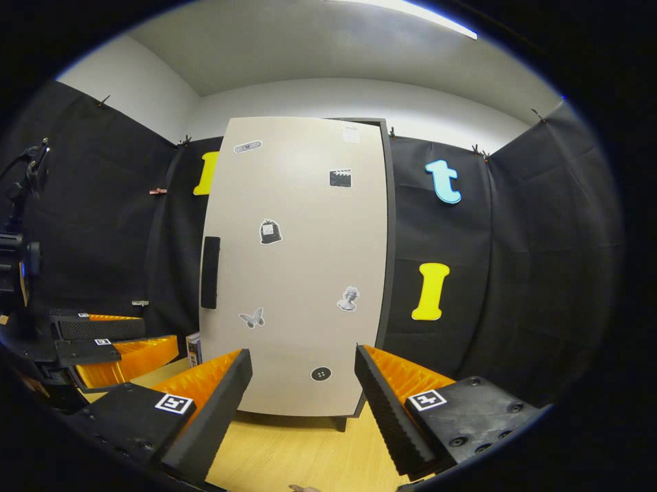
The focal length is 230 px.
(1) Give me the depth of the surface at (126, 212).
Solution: 755 mm.
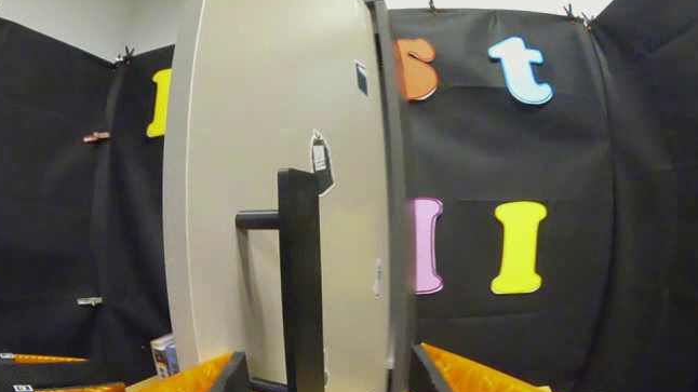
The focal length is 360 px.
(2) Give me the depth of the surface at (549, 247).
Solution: 839 mm.
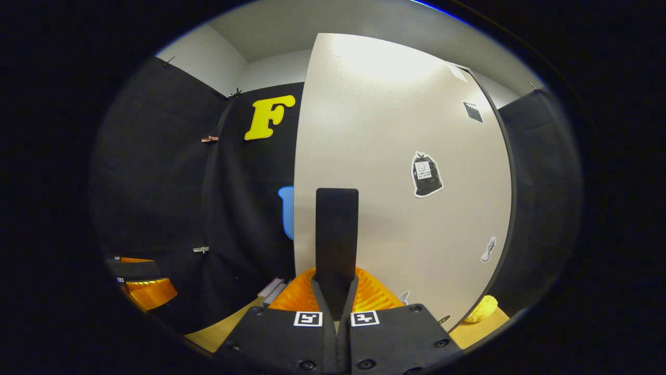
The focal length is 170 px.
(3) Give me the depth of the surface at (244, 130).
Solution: 768 mm.
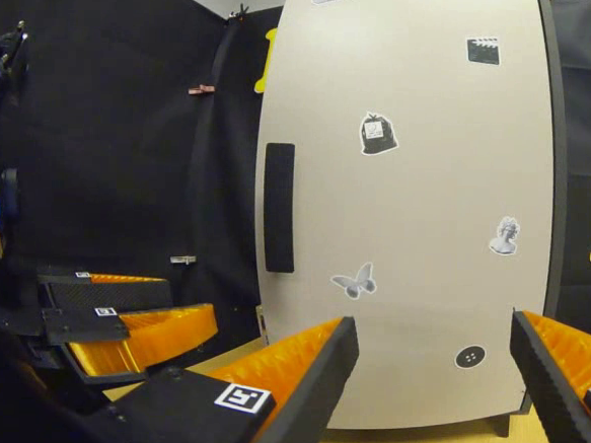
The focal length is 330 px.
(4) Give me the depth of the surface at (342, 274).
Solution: 361 mm.
